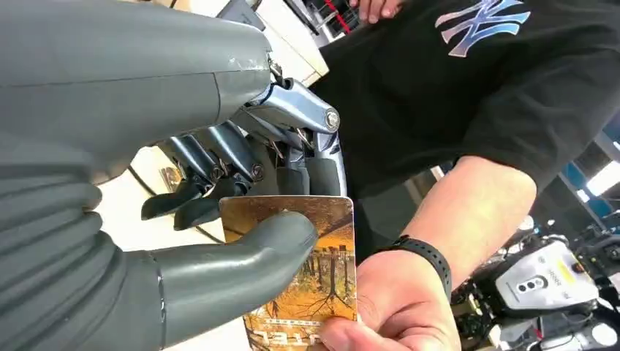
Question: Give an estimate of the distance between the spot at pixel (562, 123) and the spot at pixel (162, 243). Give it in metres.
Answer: About 0.497 m

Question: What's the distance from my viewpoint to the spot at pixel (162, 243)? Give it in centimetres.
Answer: About 38.2 cm

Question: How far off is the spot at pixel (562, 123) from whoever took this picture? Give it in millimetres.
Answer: About 371 mm

